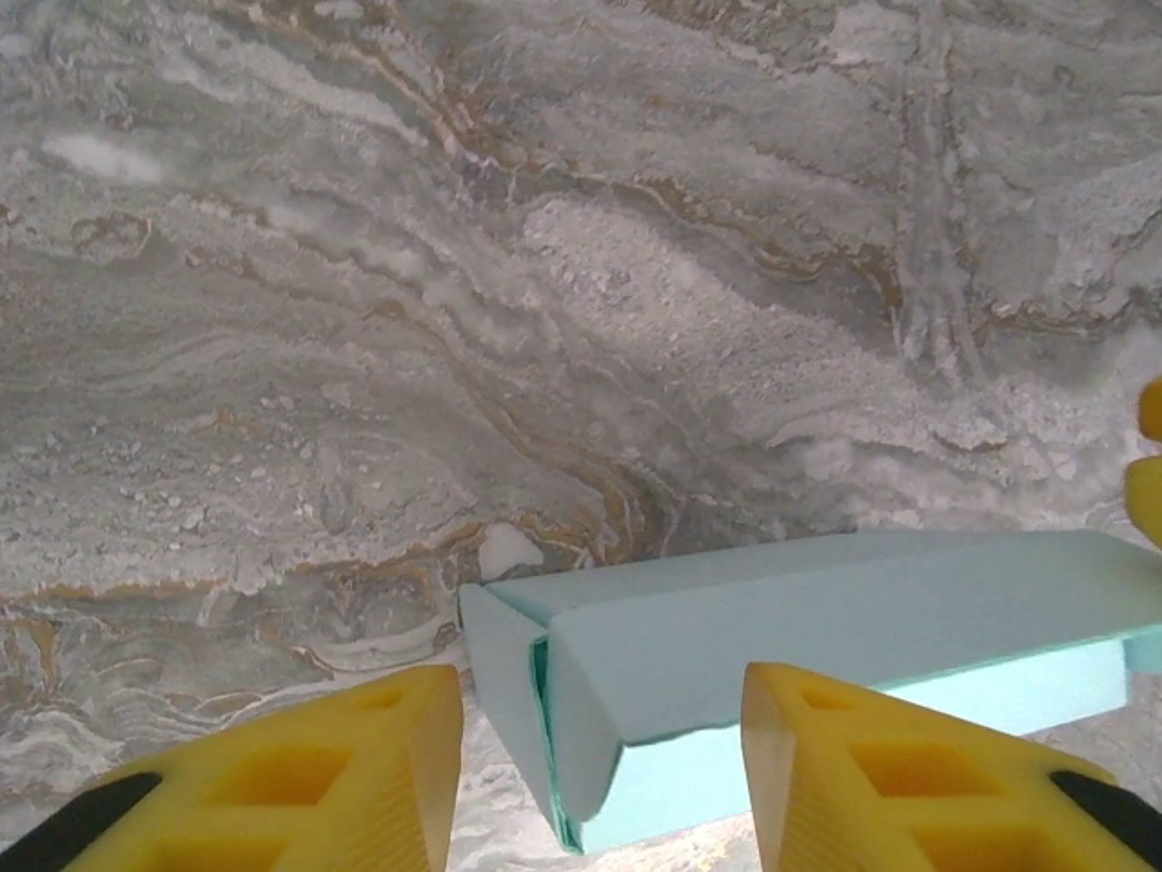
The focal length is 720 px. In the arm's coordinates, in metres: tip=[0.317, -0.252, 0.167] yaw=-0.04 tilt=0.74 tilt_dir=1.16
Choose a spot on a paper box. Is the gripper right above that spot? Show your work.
Paper box: pixel (607, 671)
Where the gripper would land: (521, 672)
Offset right in the picture ≈ 0.009 m
Offset up in the picture ≈ 0.001 m
Picture right, in the arm's axes = (cos(yaw), sin(yaw)) = (cos(-0.04), sin(-0.04)) = (0.999, -0.040)
Picture up, in the arm's axes = (-sin(yaw), cos(yaw)) = (0.040, 0.999)
Move = offset right × picture right + offset up × picture up = 0.009 × (0.999, -0.040) + 0.001 × (0.040, 0.999) = (0.009, 0.001) m
New position = tip + move = (0.317, -0.252) + (0.009, 0.001) = (0.326, -0.251) m
Length of the move = √(0.009² + 0.001²) = 0.009 m
Lined up (within 0.02 m)? 0.009 < 0.02, so yes
